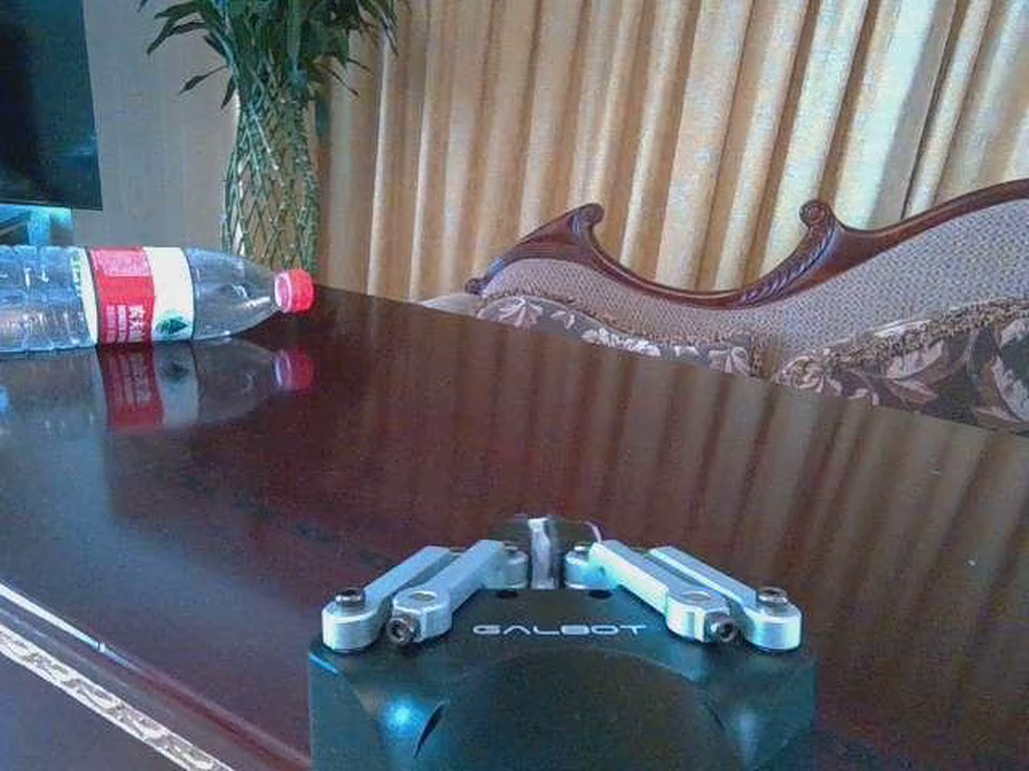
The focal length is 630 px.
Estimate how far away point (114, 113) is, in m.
2.278
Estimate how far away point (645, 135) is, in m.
2.100
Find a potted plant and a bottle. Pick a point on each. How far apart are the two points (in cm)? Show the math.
Potted plant: at (280, 48), depth ≈ 180.2 cm
Bottle: at (66, 296), depth ≈ 37.4 cm
Gap across the image ≈ 100.9 cm
Depth gap = 180.2 − 37.4 = 142.8 cm
Distance = √(gap across the image² + depth gap²) = √(100.9² + 142.8²) = 174.9 cm
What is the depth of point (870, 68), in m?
1.779
